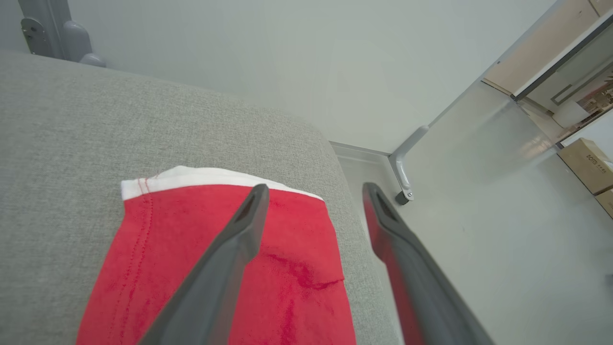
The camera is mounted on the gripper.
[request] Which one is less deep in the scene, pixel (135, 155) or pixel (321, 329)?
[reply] It's pixel (321, 329).
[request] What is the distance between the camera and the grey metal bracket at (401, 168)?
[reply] 95.2cm.
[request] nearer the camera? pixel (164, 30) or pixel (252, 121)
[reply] Pixel (252, 121), it seems.
